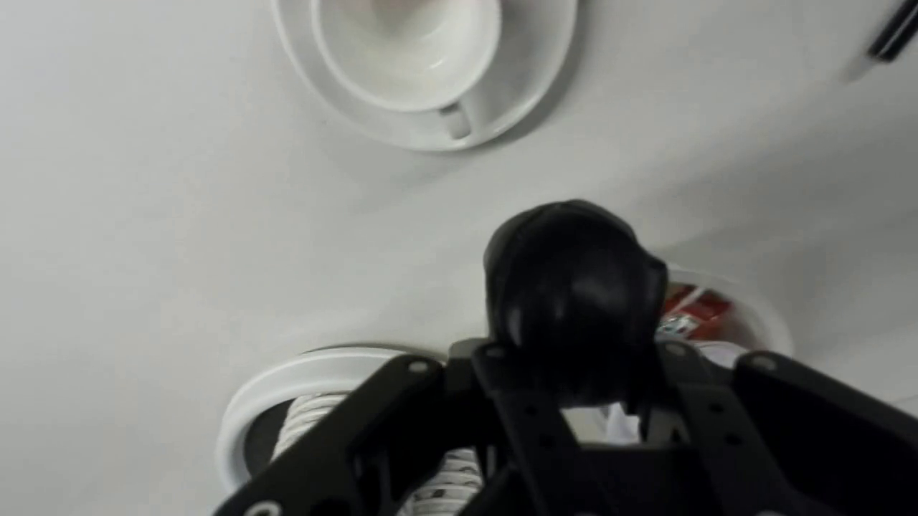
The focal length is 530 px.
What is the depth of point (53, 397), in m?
0.393
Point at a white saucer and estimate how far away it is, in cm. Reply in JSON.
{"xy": [489, 97], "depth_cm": 23.5}
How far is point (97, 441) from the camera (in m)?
0.427
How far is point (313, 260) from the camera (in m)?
0.309
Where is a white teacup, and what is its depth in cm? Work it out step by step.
Position in the image: (409, 49)
Edge pixels: (330, 69), (486, 69)
Size in pixels = 486 - 330 = 156 px
Actual size: about 5.6 cm
Depth = focal length * actual size / size in pixels = 530 * 5.6 / 156 = 19.0 cm
